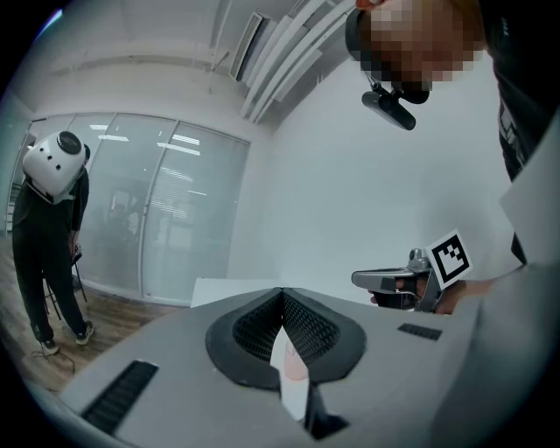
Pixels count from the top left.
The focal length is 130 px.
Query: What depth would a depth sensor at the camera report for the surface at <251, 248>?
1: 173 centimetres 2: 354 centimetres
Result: 1: 173 centimetres
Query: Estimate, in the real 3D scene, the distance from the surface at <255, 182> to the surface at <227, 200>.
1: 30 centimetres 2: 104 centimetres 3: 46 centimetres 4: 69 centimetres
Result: 3: 46 centimetres
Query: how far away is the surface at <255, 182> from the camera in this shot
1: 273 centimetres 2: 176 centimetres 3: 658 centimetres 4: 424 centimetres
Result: 2: 176 centimetres
